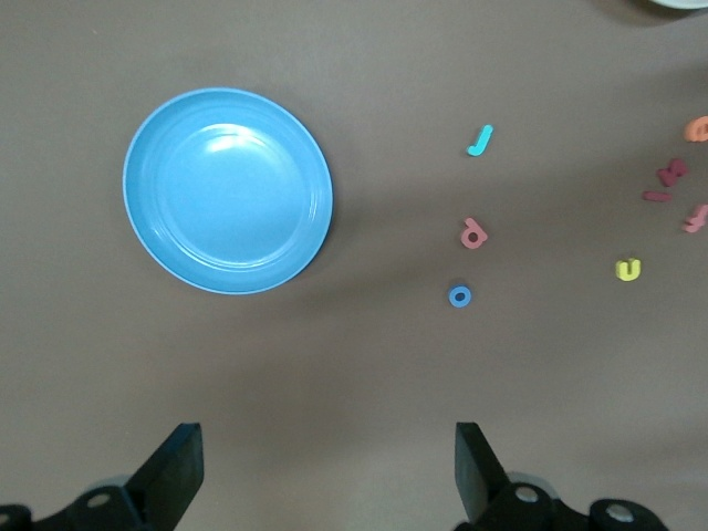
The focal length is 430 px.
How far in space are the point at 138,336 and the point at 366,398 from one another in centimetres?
27.0

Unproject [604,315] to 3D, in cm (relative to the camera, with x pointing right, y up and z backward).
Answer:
(29.3, -5.4, -50.5)

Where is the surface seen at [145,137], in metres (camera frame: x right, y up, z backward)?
(-0.195, 0.122, -0.392)

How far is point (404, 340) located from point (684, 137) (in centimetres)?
36.7

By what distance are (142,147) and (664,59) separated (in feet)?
1.688

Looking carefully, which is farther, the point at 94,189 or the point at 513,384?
the point at 513,384

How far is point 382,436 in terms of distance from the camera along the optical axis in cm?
53.5

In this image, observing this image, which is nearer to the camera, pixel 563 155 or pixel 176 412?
pixel 563 155

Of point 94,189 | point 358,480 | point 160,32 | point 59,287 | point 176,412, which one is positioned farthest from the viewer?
point 358,480

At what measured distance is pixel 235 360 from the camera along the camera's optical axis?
0.489 metres

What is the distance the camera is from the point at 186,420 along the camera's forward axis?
51.0cm

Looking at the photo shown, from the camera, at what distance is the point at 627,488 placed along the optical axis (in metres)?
0.591

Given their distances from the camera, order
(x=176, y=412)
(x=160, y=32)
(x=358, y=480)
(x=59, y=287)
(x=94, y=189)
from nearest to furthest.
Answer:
1. (x=160, y=32)
2. (x=94, y=189)
3. (x=59, y=287)
4. (x=176, y=412)
5. (x=358, y=480)

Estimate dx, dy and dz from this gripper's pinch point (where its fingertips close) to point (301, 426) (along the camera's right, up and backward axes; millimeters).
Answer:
(-58, -129, -358)

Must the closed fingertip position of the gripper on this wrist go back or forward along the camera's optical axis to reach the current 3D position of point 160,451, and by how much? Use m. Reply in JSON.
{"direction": "back", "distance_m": 0.037}

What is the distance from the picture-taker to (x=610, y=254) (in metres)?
0.482

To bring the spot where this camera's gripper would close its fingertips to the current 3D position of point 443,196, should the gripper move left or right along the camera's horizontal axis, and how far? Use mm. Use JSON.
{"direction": "right", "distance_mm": 100}

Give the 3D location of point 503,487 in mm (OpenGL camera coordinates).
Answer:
(38, -57, -112)

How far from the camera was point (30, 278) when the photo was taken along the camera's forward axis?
0.445 m

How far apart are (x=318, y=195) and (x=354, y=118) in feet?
0.271

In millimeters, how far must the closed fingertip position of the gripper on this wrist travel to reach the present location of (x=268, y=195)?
310

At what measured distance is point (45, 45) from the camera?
382mm

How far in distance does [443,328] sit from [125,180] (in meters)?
0.362

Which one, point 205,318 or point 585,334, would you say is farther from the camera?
point 585,334

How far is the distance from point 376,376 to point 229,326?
0.589 feet

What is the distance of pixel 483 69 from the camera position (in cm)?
41.3

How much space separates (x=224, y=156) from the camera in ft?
1.368
